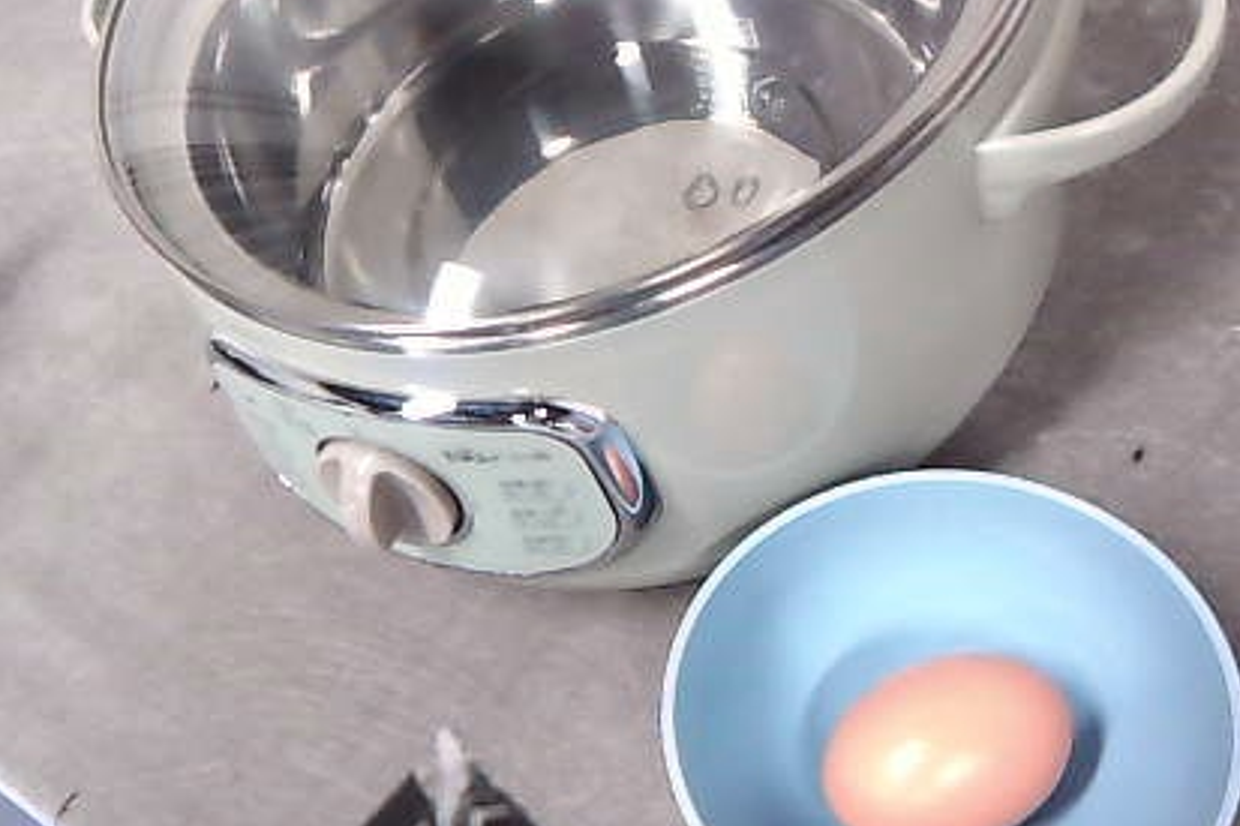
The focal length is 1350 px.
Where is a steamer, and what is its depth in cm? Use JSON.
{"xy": [875, 304], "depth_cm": 30.0}
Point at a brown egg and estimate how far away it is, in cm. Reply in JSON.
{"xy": [947, 749], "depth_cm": 31.2}
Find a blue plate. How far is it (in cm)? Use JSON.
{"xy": [785, 788], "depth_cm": 34.3}
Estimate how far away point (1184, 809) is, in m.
0.287
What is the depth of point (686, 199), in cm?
42.7
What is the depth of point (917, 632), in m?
0.351
